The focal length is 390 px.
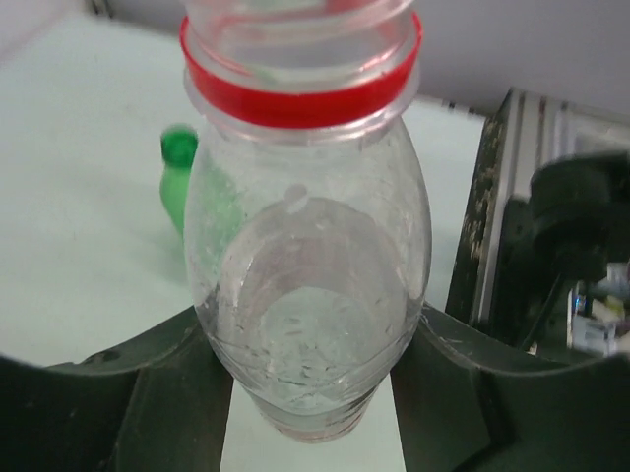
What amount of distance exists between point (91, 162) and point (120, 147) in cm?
4.0

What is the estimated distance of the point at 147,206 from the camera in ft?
1.444

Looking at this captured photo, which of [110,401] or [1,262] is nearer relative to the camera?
[110,401]

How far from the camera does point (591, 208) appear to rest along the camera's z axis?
0.912 ft

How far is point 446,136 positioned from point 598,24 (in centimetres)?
22.4

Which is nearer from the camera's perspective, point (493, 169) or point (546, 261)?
point (546, 261)

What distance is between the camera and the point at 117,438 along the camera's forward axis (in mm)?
59

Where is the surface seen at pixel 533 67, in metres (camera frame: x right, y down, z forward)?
(0.306, -0.245, 0.542)

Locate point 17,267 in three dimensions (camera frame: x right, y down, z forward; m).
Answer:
(-0.311, 0.030, 0.392)

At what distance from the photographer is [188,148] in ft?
0.938

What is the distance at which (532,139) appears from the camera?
519 millimetres

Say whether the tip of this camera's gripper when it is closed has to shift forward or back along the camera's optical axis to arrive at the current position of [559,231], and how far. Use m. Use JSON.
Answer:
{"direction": "forward", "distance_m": 0.145}

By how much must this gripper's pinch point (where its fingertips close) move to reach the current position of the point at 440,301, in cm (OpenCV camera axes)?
(12.6, 4.6, 24.2)

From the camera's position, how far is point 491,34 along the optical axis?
20.80 inches

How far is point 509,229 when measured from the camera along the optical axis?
0.427 metres

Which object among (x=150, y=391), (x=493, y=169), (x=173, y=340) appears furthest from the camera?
(x=493, y=169)

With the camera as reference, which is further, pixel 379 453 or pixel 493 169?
pixel 493 169

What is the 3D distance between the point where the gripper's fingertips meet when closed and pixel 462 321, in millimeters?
292

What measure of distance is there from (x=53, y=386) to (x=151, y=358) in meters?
0.032

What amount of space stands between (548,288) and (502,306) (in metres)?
0.045

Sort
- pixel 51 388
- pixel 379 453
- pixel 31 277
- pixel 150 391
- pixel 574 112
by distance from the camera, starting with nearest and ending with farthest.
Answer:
pixel 51 388 < pixel 150 391 < pixel 379 453 < pixel 31 277 < pixel 574 112

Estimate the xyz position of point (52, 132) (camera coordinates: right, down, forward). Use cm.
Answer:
(-34.8, -14.0, 49.8)

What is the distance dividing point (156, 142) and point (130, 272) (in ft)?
0.621

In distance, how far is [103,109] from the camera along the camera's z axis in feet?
1.719

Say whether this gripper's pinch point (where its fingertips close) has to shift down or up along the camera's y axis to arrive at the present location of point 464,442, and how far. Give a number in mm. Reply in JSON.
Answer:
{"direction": "down", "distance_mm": 19}

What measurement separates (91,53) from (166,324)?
2.183ft

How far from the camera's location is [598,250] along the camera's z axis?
289 mm
